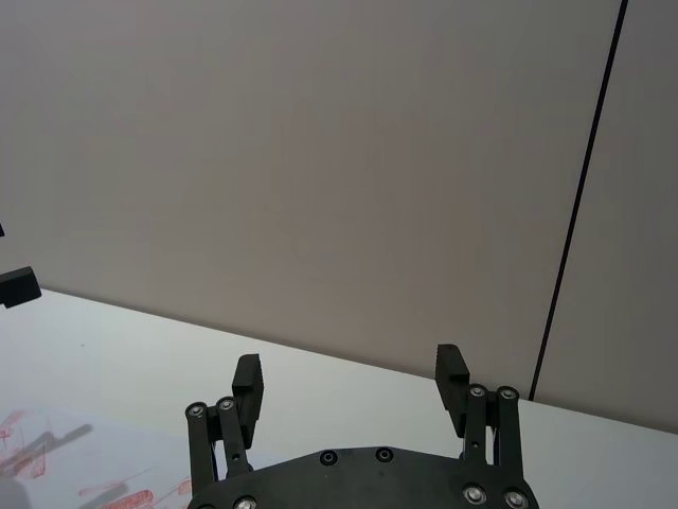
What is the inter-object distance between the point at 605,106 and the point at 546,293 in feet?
0.604

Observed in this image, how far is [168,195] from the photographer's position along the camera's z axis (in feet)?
1.777

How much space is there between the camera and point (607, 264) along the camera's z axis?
40.4 centimetres

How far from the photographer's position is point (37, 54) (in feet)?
1.762

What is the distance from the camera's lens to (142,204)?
1.831ft

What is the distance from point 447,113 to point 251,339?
0.340 metres

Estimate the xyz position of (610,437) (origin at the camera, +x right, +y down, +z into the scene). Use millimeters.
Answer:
(262, 178, 401)

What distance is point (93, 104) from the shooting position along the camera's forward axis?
536 millimetres

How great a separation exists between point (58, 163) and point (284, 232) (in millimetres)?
352

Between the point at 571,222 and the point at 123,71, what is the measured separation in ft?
1.780

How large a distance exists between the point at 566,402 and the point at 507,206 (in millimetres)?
224

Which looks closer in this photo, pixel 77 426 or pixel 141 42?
pixel 77 426

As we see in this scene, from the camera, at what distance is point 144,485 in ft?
1.077

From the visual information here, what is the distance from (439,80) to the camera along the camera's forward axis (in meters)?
0.410

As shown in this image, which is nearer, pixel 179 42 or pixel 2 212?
pixel 179 42

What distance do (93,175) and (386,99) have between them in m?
0.414

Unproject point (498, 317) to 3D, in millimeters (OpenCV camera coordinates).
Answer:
(170, 68, 449)

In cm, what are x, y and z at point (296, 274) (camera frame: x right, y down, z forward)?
(-5.5, 2.4, 51.2)

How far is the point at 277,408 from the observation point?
40.9cm

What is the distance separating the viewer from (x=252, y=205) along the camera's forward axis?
507 mm

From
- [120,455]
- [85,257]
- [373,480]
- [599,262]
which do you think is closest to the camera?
[373,480]

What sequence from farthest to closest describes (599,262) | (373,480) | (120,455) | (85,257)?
(85,257), (599,262), (120,455), (373,480)

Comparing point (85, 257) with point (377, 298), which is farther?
point (85, 257)
